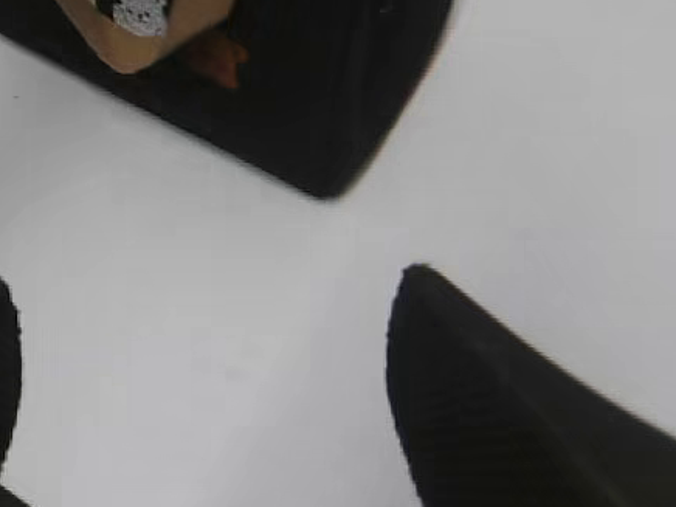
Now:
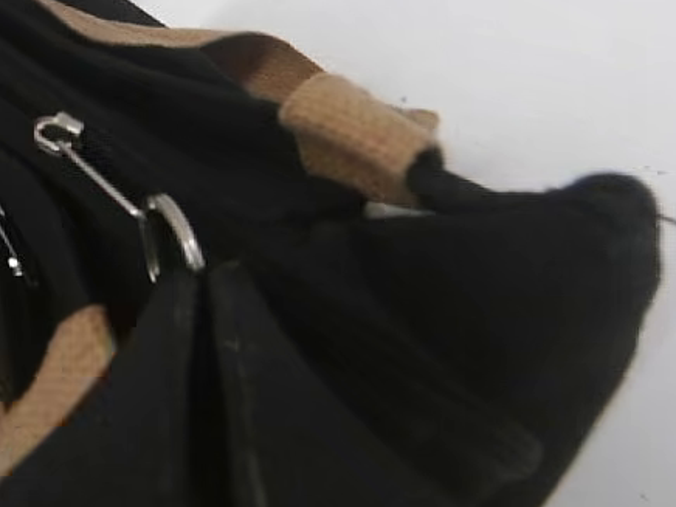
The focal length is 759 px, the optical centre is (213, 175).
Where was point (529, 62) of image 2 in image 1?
out of view
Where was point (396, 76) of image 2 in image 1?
out of view
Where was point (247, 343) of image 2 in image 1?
on the gripper
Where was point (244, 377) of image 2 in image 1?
on the gripper
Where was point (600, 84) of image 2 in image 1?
out of view
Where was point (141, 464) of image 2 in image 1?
on the gripper
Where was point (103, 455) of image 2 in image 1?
on the gripper
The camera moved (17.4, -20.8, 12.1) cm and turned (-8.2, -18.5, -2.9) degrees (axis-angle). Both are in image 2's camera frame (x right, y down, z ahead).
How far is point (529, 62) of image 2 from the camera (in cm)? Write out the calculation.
In image 1: out of view, so can't triangulate
Depth by eye ≈ 33.0 cm
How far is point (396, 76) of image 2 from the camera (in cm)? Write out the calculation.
In image 1: out of view, so can't triangulate
Depth by eye ≈ 34.4 cm
